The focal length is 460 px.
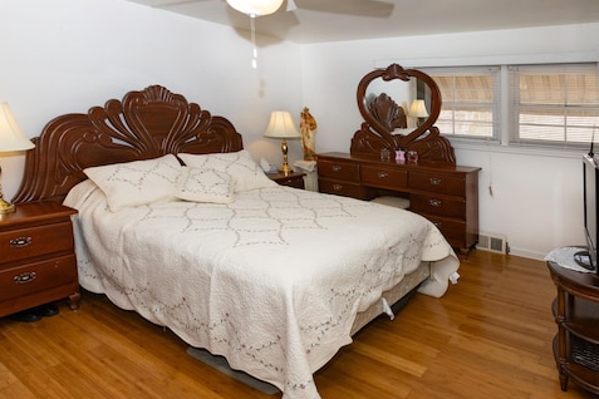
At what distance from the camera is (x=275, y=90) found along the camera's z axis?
5085 millimetres

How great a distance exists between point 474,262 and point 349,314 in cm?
205

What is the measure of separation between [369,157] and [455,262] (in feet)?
5.95

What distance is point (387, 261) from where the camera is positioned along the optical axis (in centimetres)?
261

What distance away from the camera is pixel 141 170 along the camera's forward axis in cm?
345

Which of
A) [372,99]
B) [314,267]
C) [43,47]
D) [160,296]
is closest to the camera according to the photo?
[314,267]

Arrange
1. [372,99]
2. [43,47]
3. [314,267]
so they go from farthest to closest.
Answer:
1. [372,99]
2. [43,47]
3. [314,267]

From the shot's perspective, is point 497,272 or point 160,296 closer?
point 160,296

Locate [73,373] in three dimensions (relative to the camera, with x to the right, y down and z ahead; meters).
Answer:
(-1.17, 0.90, 2.41)

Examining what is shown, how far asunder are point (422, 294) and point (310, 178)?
7.15ft

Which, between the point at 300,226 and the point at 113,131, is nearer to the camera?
the point at 300,226

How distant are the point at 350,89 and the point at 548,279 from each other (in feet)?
9.05

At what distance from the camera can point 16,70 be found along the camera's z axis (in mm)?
3219

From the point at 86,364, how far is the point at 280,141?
3.25 metres

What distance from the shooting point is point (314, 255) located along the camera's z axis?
224 centimetres

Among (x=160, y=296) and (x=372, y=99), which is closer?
(x=160, y=296)

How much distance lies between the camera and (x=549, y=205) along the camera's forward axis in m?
3.86

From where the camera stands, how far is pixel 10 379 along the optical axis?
2.37 meters

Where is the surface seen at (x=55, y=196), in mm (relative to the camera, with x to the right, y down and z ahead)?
(-1776, -21, 3426)

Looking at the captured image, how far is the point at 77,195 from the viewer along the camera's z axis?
337 centimetres

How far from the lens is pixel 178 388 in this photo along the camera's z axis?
227 centimetres

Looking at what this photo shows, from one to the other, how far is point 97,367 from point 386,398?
1.53m

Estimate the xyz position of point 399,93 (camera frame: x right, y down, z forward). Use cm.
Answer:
(99, -104, 447)
